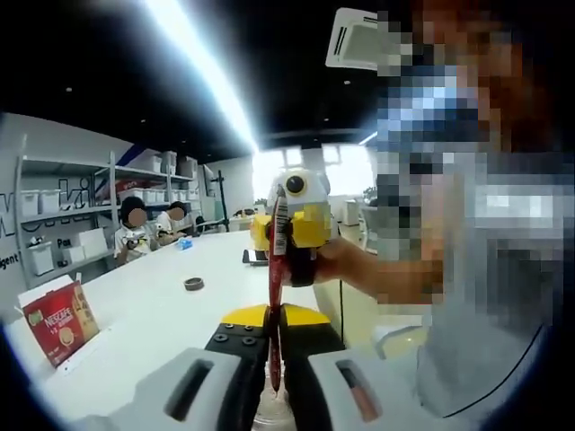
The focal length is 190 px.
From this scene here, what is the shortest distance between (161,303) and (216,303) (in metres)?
0.21

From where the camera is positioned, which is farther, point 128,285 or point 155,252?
point 155,252

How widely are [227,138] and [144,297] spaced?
4353mm

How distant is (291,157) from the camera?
4.93 meters

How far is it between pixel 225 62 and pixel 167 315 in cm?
247.5

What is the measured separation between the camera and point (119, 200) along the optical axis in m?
2.23

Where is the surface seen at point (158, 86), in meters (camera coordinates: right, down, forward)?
(-1.587, -1.707, 1.634)

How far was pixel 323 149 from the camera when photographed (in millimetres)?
4817

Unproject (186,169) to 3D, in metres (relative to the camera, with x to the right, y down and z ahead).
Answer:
(-2.403, -1.239, 4.327)

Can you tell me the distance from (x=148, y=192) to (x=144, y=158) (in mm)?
936

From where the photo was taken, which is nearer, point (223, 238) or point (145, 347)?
point (145, 347)

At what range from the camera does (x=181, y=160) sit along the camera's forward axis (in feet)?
13.81

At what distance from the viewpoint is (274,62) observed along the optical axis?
179.2 centimetres

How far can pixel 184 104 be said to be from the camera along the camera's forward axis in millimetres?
2313

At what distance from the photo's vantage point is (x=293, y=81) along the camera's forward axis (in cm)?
227.5

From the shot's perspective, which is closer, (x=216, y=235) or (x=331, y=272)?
(x=331, y=272)

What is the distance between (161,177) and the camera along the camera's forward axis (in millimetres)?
3109
